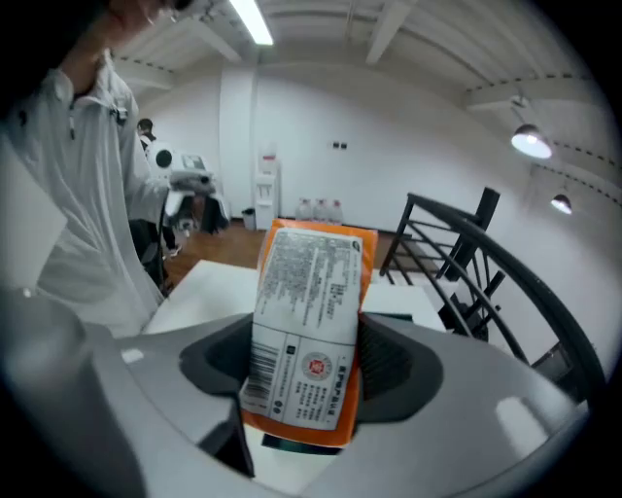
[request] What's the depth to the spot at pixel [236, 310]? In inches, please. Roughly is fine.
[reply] 12 in
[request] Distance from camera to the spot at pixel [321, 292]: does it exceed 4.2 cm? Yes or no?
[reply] yes
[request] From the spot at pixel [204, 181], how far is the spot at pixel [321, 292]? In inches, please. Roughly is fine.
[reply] 13 in
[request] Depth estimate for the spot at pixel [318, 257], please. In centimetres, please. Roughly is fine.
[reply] 9 cm
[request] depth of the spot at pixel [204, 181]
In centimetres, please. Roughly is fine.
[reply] 25 cm
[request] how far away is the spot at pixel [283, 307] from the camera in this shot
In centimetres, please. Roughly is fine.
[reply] 8 cm
